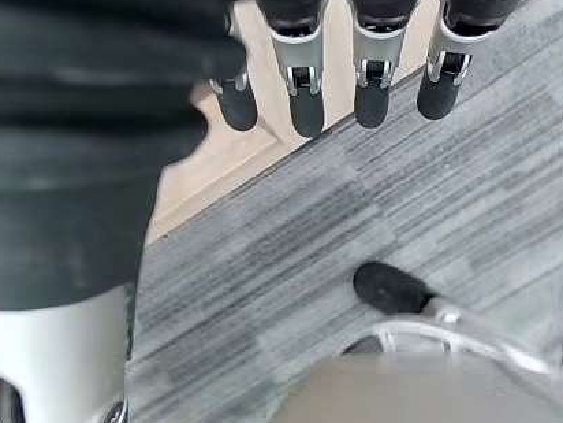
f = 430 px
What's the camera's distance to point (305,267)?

616 mm

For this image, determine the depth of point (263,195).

635 mm

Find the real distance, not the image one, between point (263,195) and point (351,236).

143 mm

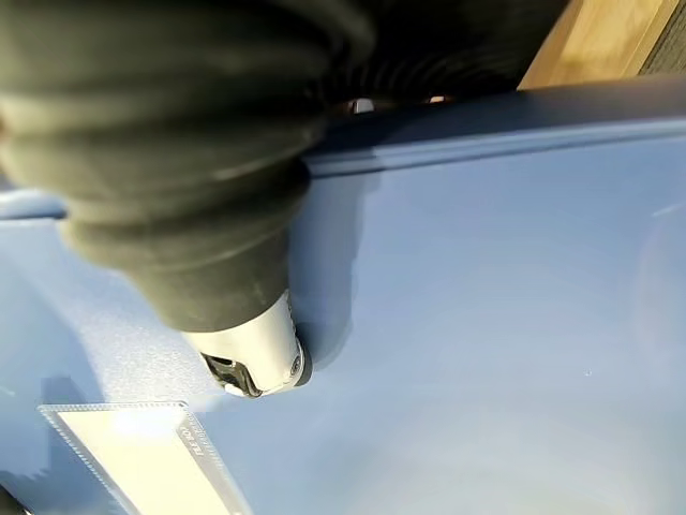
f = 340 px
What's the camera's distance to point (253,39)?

71 mm

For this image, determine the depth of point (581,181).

128 mm

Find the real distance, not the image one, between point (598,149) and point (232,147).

150 mm

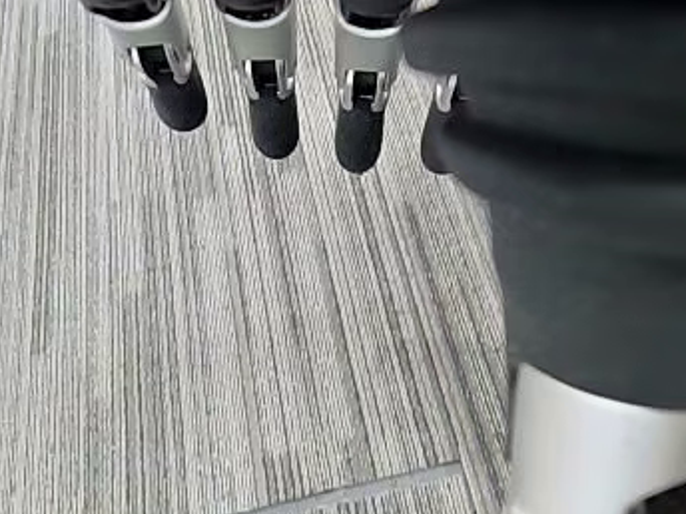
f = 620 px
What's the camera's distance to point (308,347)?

584 mm

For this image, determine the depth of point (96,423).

589 mm

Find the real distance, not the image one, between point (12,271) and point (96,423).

238 mm

